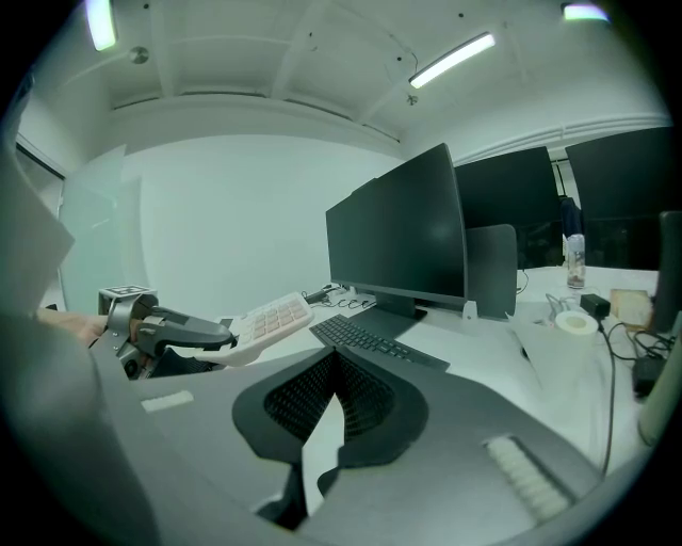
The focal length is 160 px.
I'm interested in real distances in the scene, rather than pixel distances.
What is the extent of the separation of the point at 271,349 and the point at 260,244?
3.765 ft

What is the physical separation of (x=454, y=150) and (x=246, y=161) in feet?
9.10

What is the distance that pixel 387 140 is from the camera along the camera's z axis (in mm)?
2362

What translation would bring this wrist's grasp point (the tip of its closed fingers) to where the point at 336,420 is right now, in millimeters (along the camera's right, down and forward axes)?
(0, 180, 90)

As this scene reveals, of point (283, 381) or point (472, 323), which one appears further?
point (472, 323)

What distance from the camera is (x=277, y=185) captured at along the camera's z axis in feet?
4.69

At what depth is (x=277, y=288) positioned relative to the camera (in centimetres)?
141.6

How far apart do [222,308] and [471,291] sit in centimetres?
163.1

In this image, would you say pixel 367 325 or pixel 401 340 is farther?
pixel 367 325

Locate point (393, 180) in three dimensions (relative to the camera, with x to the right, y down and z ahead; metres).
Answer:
(0.126, -0.215, 0.345)

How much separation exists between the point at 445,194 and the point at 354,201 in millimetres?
291

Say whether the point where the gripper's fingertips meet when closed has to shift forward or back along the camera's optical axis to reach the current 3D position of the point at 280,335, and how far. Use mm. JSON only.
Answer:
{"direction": "forward", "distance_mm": 69}

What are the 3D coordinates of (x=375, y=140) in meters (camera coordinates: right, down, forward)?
(0.577, -2.171, 2.217)

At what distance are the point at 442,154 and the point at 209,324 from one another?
45.7 centimetres

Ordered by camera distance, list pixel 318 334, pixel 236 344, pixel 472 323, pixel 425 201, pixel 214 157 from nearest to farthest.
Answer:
pixel 236 344 → pixel 425 201 → pixel 472 323 → pixel 318 334 → pixel 214 157

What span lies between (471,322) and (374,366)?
1.433 ft

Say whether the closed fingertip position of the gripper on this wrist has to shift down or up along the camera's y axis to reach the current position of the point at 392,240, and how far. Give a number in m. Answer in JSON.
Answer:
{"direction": "up", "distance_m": 0.127}

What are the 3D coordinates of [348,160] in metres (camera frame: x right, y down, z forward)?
(0.106, -1.442, 1.865)

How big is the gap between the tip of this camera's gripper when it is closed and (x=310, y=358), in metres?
0.02

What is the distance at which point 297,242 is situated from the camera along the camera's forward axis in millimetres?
1517

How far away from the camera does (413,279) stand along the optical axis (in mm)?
338

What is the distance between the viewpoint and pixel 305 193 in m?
1.57

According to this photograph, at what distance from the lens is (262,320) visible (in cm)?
20.3

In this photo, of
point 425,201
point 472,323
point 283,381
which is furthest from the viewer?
point 472,323

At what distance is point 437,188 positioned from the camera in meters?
0.26

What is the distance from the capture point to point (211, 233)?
1160mm

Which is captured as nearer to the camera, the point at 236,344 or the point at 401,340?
the point at 236,344
